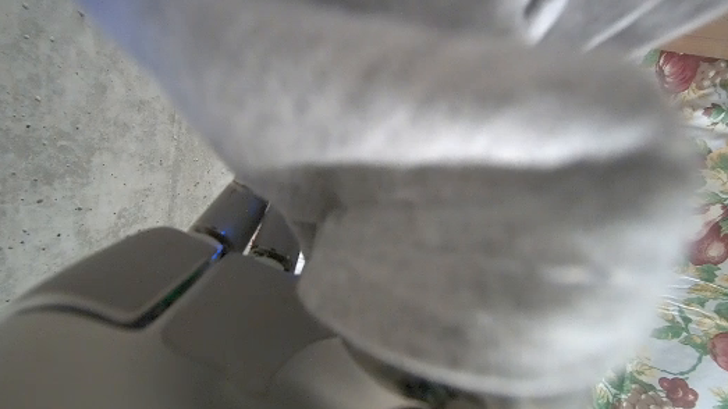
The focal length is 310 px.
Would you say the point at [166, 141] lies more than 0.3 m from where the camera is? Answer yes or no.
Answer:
yes
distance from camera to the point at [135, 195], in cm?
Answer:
39.0 cm
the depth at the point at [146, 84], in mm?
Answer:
370 mm
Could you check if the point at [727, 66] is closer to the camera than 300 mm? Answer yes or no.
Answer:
no
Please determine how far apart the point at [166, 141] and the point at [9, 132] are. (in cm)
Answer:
16.3 cm
